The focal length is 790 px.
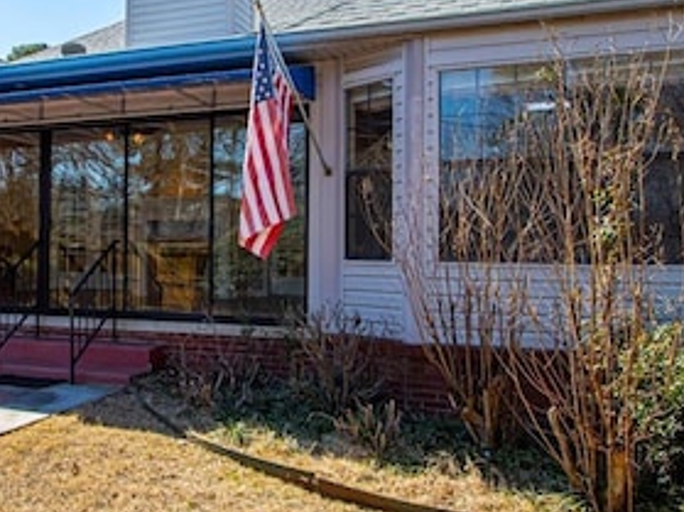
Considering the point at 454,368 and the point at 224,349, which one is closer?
the point at 454,368

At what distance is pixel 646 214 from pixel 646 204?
77mm

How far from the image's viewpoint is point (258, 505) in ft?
15.4

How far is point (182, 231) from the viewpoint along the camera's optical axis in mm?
9020

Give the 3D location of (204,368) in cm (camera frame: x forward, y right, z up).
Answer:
(761, -134, -108)

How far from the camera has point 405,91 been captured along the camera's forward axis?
7.11m

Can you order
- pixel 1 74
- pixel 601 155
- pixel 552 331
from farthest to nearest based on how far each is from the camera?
1. pixel 1 74
2. pixel 552 331
3. pixel 601 155

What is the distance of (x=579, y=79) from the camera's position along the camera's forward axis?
5.86m

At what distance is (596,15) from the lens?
264 inches

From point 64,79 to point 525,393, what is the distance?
5.61m

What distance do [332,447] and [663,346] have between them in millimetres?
2179

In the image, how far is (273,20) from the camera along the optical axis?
1031 centimetres

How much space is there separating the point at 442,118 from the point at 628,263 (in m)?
2.61

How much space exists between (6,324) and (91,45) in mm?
5065

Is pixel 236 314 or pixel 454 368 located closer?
pixel 454 368

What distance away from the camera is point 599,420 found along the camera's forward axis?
16.5 feet

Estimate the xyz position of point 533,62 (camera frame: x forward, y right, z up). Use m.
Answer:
(6.85, 1.52, 1.60)

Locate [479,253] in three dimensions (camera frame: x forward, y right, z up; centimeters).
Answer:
(649, 102, 3)

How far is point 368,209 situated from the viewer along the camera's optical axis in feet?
24.6

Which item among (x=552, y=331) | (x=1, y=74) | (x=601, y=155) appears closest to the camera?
(x=601, y=155)

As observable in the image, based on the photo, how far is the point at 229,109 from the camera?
865 cm

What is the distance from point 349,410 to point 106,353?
3.20m
